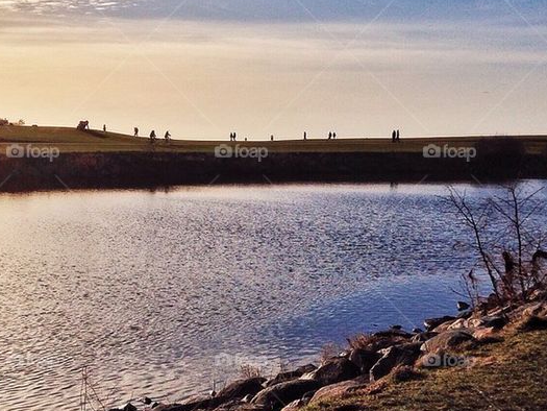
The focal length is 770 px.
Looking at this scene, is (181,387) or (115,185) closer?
(181,387)

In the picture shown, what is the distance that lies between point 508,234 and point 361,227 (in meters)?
7.92

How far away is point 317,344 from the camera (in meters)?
20.0

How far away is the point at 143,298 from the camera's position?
25.0 m

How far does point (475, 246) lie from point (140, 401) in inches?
864

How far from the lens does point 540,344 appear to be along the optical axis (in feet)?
46.7

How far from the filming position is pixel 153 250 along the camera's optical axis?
1370 inches

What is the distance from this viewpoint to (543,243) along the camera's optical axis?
3564cm

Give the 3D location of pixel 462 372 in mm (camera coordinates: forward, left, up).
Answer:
(12971, -3100, -2765)

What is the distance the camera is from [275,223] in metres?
44.5

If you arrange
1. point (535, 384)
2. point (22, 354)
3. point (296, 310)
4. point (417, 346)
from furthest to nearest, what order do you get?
1. point (296, 310)
2. point (22, 354)
3. point (417, 346)
4. point (535, 384)

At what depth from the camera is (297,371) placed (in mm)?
16104

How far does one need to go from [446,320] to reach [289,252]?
1374 cm

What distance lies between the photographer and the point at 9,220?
45.3 m

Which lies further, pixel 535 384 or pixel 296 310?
pixel 296 310

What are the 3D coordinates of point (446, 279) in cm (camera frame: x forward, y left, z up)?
(2925, -641, -274)

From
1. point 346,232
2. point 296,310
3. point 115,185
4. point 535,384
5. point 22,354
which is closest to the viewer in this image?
point 535,384

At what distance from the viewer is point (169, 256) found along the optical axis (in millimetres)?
33490

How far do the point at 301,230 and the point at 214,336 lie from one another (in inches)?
859

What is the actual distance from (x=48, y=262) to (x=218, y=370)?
1651 centimetres

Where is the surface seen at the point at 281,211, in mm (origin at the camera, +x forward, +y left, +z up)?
(51218, -522, -391)

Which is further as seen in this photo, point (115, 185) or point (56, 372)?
point (115, 185)

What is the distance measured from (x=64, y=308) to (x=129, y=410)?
10324 mm
